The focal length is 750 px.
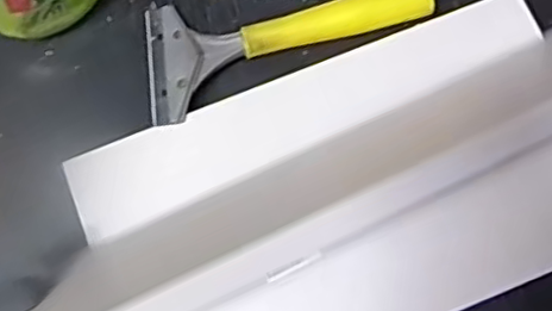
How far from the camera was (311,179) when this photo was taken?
547 millimetres

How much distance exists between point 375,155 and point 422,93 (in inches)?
2.25

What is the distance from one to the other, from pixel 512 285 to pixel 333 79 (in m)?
0.191

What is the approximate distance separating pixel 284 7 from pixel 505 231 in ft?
0.741

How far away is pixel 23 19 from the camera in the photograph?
50.7cm

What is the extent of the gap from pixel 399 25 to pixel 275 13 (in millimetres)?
92

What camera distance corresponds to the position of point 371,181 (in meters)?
0.550

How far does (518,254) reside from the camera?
532 mm

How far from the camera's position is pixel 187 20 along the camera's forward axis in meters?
0.552

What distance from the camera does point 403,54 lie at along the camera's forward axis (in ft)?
1.816

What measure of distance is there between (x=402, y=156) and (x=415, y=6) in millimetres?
109

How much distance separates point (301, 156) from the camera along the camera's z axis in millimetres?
547

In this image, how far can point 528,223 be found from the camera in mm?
532

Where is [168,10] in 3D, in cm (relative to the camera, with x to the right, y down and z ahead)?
(-8.1, -10.9, 55.5)

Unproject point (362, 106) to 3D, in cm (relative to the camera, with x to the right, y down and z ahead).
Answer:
(6.3, -3.6, 55.3)

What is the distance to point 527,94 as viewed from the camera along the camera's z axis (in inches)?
21.15

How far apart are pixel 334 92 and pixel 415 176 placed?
8.5 cm

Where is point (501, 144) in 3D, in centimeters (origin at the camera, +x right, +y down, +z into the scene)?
(16.1, -0.8, 54.0)
